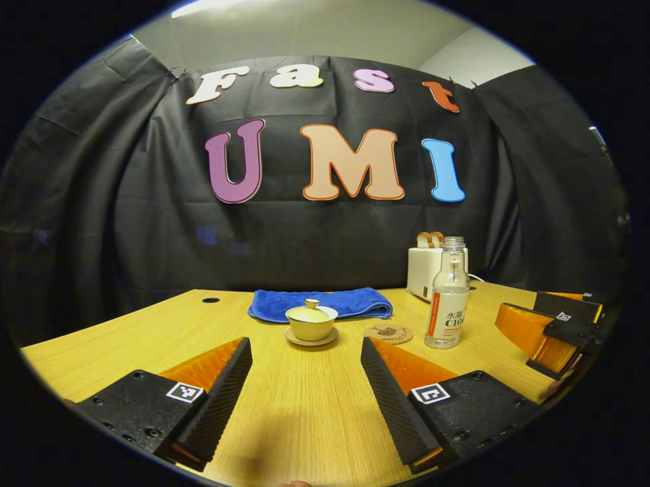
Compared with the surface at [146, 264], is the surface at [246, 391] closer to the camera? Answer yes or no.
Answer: Yes
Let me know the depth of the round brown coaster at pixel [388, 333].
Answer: 13.4 inches
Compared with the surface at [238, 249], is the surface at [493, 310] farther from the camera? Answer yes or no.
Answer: No
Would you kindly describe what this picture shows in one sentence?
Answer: A fisheye view shows black and orange gripper jaws over a wooden table with a lidded cup, a folded blue towel, a glass bottle and a white toaster, in front of a black curtain with colorful letters on it.
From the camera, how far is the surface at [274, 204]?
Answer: 25.5 inches
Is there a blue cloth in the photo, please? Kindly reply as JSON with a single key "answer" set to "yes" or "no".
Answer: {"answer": "yes"}
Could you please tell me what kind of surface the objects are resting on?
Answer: A light wooden table
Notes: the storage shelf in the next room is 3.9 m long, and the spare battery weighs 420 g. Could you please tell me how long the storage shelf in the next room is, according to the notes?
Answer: The storage shelf in the next room is 3.9 m long.
